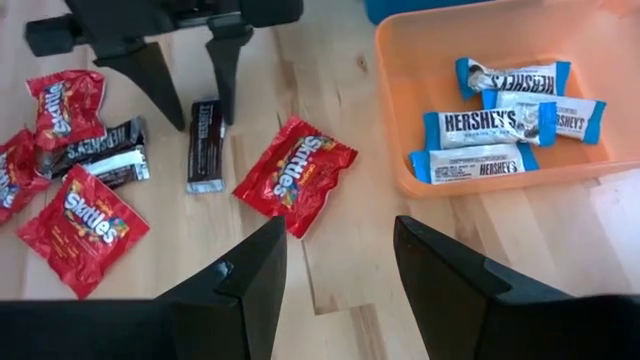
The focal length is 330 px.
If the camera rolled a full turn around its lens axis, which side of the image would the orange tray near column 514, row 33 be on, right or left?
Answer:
right
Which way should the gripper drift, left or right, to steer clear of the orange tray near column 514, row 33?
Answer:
left
